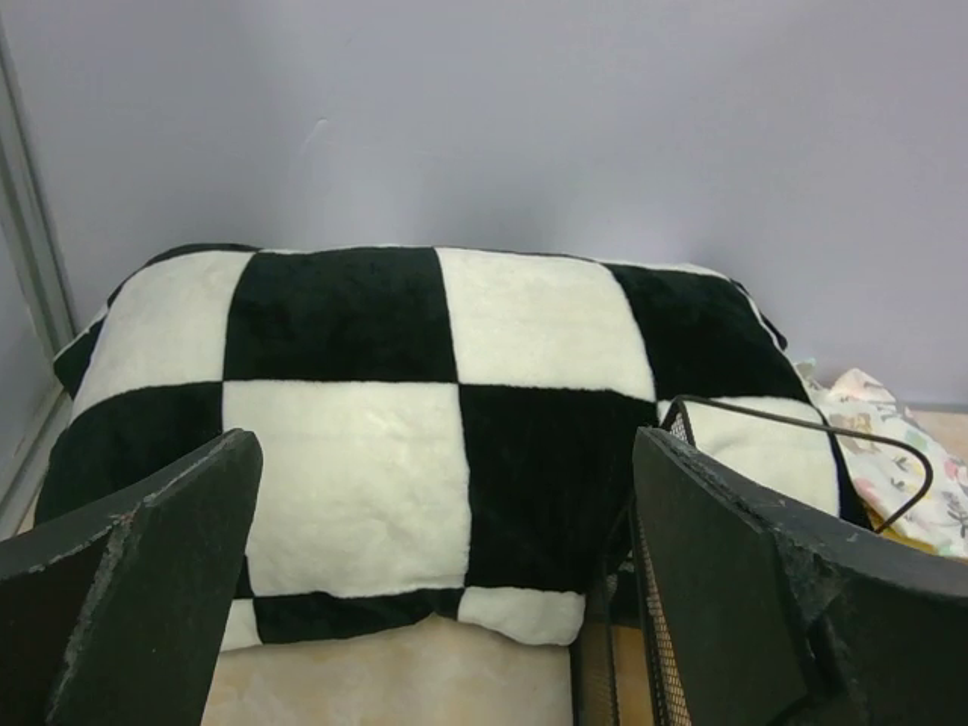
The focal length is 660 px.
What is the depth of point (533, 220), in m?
0.66
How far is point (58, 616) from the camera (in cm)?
7.2
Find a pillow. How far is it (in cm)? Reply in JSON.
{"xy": [446, 378], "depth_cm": 44.0}
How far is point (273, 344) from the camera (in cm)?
43.5
